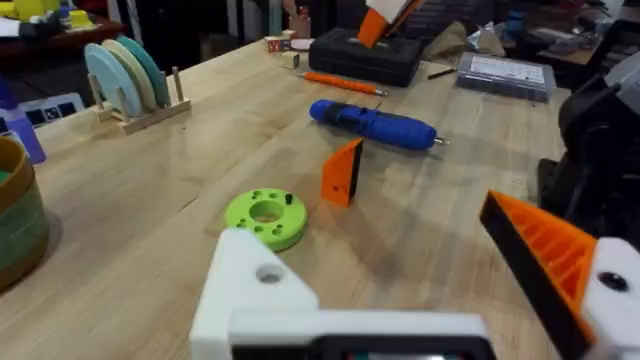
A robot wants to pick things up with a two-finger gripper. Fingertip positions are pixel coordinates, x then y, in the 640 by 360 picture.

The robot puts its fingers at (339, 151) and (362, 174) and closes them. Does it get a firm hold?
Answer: Yes

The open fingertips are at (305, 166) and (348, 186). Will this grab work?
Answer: No

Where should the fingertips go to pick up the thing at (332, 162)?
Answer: [[326, 151], [368, 168]]

